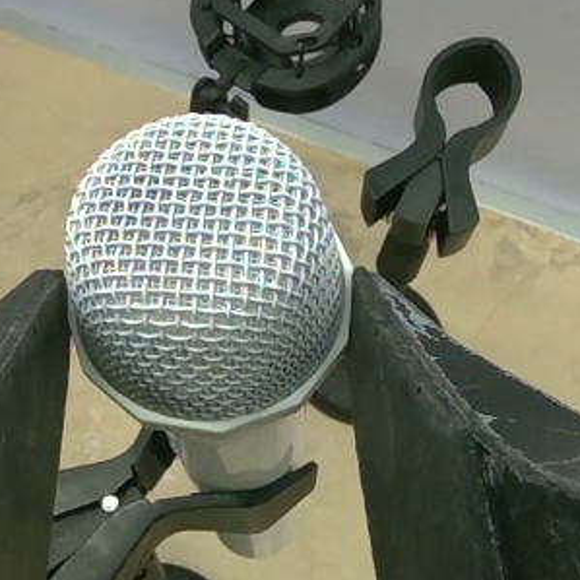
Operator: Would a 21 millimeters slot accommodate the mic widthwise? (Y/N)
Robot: N
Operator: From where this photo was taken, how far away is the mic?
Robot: 119 millimeters
